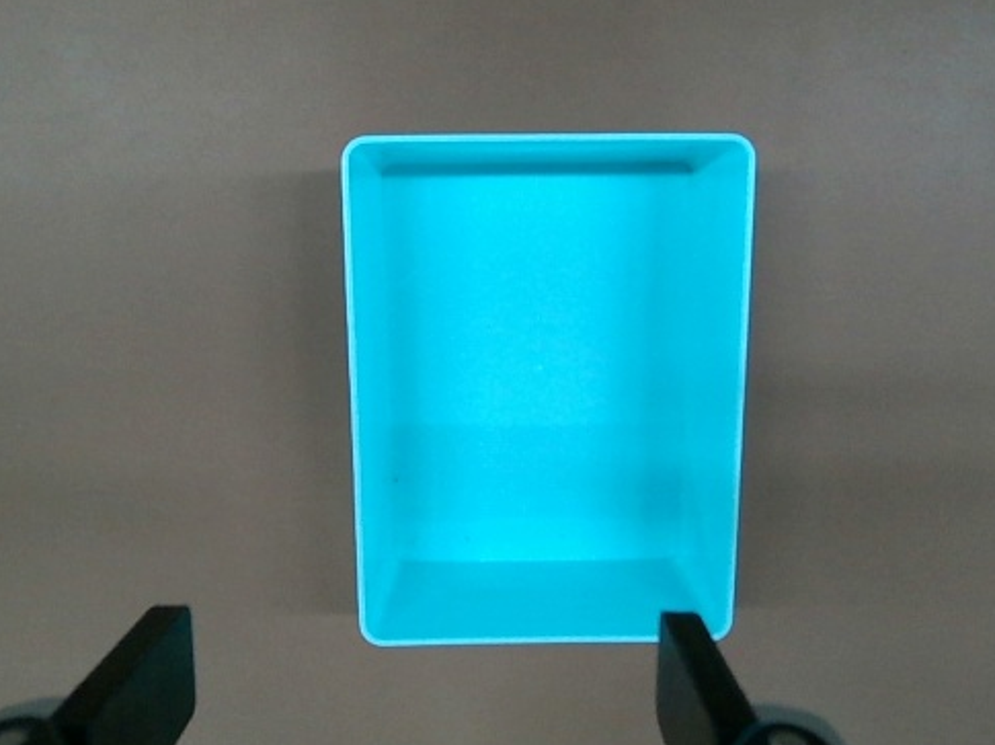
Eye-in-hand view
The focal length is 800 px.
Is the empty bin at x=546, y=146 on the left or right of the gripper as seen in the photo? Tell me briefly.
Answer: The answer is right.
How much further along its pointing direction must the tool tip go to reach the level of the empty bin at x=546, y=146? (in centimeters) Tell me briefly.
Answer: 34.8 centimetres more.
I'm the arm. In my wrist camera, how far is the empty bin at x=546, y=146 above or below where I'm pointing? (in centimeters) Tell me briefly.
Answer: Moving 14.0 centimetres up aligns it.
